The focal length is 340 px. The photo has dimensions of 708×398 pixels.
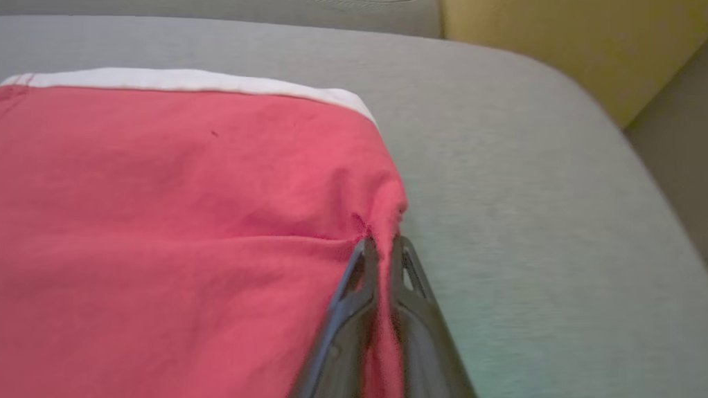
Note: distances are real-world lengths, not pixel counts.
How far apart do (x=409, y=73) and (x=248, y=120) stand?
0.149 meters

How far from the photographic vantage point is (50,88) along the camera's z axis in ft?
0.682

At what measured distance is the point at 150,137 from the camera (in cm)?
18.1

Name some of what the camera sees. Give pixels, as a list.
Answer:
- garment [144, 220]

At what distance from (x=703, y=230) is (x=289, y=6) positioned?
0.586 m

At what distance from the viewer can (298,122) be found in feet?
0.637

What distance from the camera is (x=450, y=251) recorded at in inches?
6.98

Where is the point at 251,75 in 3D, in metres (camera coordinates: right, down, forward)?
(-0.072, -0.088, 0.255)

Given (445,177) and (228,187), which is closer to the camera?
(228,187)

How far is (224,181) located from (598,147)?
26.8 centimetres

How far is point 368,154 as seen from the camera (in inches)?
6.69

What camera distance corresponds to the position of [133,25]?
28.8 centimetres

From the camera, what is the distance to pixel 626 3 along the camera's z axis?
34.0cm

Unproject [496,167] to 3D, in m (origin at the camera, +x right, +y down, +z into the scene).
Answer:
(0.096, -0.021, 0.224)

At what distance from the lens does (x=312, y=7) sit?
417 mm

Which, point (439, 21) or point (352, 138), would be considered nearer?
point (352, 138)

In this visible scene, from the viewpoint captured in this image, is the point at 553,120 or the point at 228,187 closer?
the point at 228,187

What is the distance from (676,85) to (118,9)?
0.701 m
